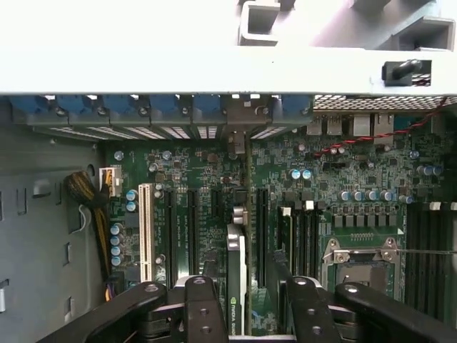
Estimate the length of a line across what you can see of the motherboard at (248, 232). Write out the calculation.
Actual span ≈ 27.2 cm
Endpoints: (111, 242), (406, 222)
Span in the image = √((406 - 111)² + (242 - 222)²) = 296 px
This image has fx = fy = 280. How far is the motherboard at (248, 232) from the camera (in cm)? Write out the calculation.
Distance = focal length · actual span / span in the image = 280 · 27.2 / 296 = 25.7 cm
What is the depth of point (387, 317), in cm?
8.5
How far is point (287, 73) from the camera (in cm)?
10.2
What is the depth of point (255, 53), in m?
0.101
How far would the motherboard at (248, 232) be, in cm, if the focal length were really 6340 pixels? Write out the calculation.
Distance = focal length · actual span / span in the image = 6340 · 27.2 / 296 = 582.6 cm
